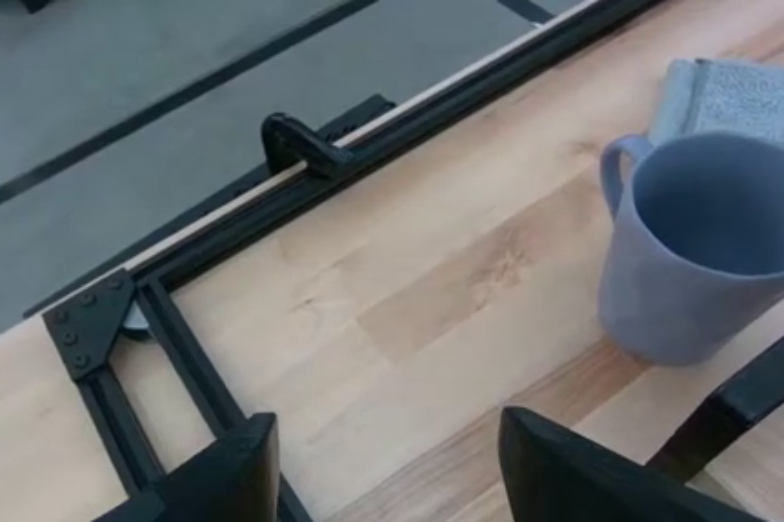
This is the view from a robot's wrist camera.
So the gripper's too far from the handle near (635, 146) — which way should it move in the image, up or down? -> Up
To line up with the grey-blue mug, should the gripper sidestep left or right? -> Right
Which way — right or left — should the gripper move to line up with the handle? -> Right
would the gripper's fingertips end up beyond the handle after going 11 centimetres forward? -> No
